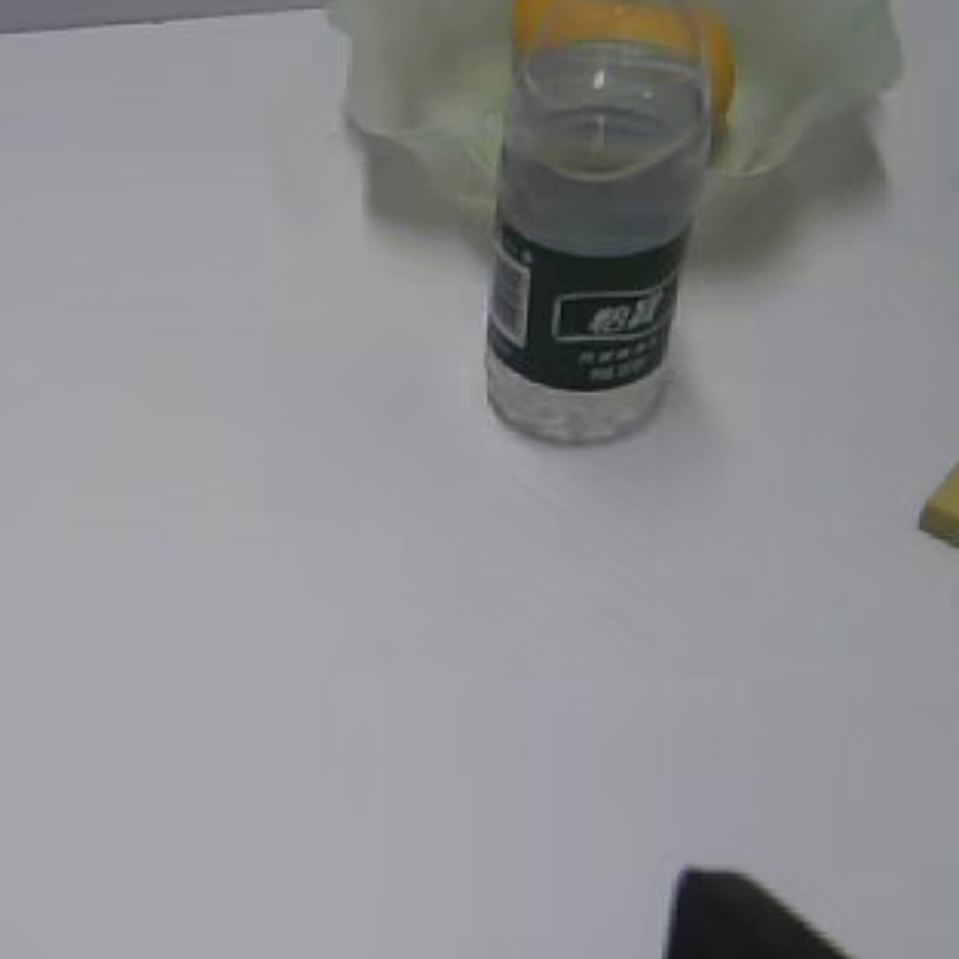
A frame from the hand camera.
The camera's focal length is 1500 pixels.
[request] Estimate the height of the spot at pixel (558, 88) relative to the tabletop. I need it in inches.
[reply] It's 4.7 inches up.
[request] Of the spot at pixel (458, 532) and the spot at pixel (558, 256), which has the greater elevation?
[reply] It's the spot at pixel (558, 256).
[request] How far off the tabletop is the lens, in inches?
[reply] The camera is at 13.6 inches.
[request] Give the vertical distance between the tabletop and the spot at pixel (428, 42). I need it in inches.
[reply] It's 1.1 inches up.
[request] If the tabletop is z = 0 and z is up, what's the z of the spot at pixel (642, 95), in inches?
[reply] It's 4.7 inches up.
